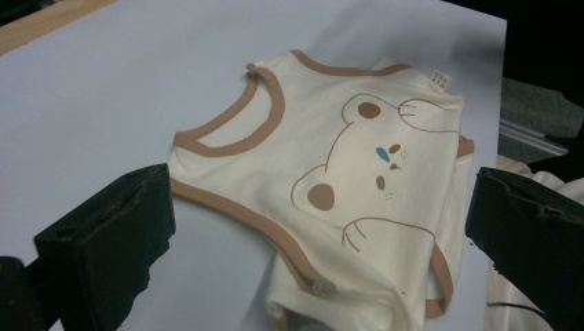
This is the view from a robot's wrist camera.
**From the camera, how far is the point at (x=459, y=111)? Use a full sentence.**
The point at (x=459, y=111) has a depth from the camera of 0.306 m.

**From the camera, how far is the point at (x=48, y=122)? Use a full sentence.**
The point at (x=48, y=122) has a depth from the camera of 0.264 m.

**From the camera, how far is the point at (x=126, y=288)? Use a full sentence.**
The point at (x=126, y=288) has a depth from the camera of 0.068 m.

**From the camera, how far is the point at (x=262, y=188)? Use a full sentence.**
The point at (x=262, y=188) has a depth from the camera of 0.235 m.

